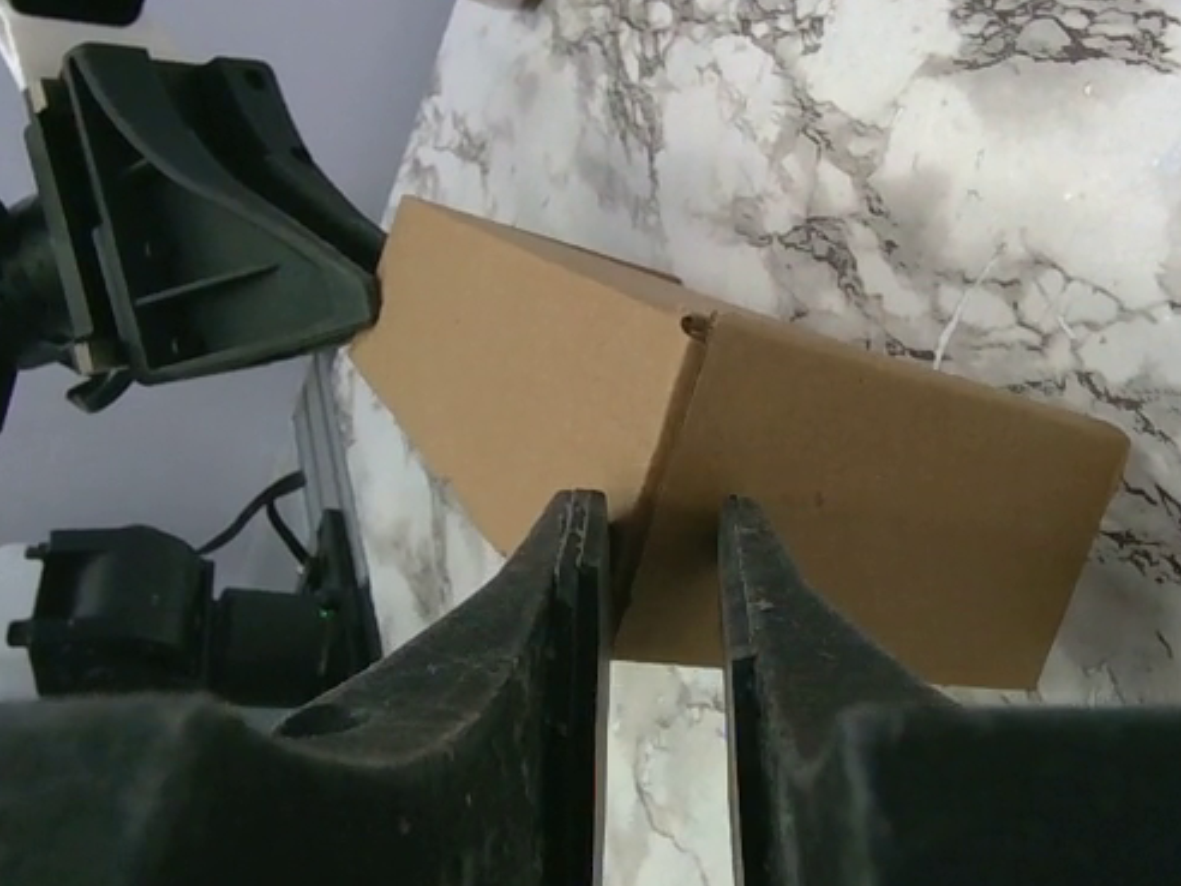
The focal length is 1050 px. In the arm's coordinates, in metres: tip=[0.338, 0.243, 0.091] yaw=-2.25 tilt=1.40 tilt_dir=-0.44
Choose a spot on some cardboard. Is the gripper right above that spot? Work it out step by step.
Cardboard: pixel (565, 375)
Going straight down, the gripper lands at: (871, 551)
Error right in the picture: about -0.021 m
Error up in the picture: about 0.027 m
Picture right, in the arm's axes = (cos(yaw), sin(yaw)) = (cos(-2.25), sin(-2.25)) = (-0.628, -0.778)
Picture up, in the arm's axes = (-sin(yaw), cos(yaw)) = (0.778, -0.628)
Move = error right * picture right + error up * picture up = -0.021 * (-0.628, -0.778) + 0.027 * (0.778, -0.628) = (0.034, -0.001) m
Goal = tip + move = (0.338, 0.243) + (0.034, -0.001) = (0.372, 0.242) m
Length of the move = sqrt(0.034^2 + (-0.001)^2) = 0.034 m
Lined up (within 0.02 m)? 0.034 >= 0.02, so no
